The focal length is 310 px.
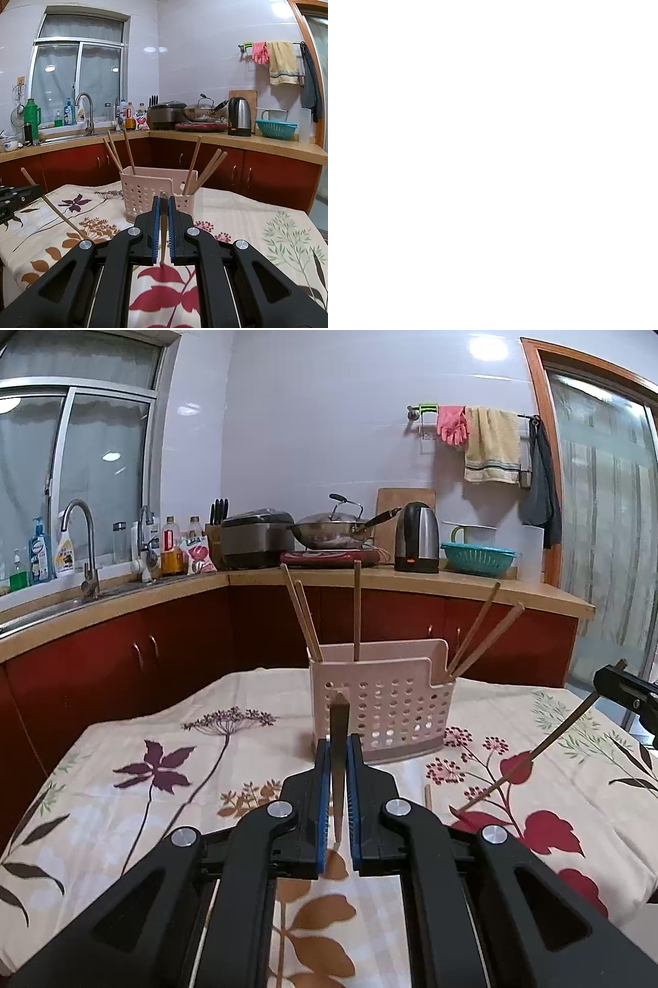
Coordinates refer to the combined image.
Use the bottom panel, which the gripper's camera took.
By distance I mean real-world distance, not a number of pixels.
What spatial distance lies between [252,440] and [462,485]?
1.153 meters

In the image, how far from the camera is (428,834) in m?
0.059

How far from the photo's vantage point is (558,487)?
87.6cm

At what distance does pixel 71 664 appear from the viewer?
1.791 feet

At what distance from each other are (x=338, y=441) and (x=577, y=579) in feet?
4.540

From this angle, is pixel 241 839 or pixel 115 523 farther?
pixel 115 523

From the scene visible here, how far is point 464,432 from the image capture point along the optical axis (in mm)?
914

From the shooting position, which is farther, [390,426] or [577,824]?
[390,426]

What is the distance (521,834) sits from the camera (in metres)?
0.251

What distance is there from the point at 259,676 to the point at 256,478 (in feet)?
4.278

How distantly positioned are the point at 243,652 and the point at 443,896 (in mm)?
1136

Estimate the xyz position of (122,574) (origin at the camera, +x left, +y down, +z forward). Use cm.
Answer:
(92.2, -38.6, 112.6)

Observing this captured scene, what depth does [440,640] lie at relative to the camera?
0.410 metres

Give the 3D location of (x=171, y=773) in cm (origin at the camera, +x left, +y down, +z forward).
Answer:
(21.6, 15.3, 36.3)

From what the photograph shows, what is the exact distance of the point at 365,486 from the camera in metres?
1.272

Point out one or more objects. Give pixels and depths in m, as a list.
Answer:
- pink utensil basket [380, 705]: 0.364 m

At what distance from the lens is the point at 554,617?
0.648 metres

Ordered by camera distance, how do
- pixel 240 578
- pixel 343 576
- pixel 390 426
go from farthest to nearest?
pixel 390 426
pixel 240 578
pixel 343 576
